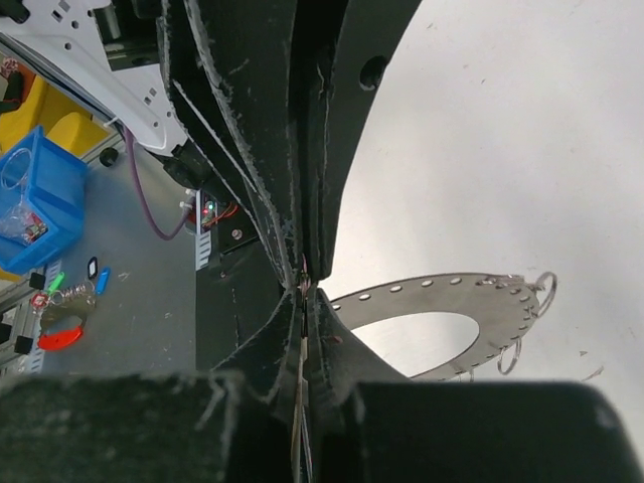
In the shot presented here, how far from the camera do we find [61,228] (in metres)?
0.745

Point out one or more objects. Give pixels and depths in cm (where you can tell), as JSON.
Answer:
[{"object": "blue bin", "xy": [33, 196], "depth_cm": 71.8}, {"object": "keyring", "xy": [486, 302]}]

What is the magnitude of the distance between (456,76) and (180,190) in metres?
0.437

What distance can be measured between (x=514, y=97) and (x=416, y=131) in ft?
0.350

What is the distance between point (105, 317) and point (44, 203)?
0.251m

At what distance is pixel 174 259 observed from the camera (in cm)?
62.6

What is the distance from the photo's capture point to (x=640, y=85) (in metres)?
0.401

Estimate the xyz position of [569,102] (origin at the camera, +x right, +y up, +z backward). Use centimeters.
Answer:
(24.0, 13.6, -42.8)

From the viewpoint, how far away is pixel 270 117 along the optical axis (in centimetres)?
10.5

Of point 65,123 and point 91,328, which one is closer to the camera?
point 91,328

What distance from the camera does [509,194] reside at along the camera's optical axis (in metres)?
0.418

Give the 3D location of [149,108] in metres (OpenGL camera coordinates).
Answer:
(-0.189, 0.146, -0.470)

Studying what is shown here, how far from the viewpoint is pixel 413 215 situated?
0.460 meters

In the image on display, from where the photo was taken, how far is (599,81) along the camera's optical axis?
16.62 inches

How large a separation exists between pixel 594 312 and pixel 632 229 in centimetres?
7.6

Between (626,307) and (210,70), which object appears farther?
(626,307)

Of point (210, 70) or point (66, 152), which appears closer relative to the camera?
point (210, 70)

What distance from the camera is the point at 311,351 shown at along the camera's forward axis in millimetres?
90
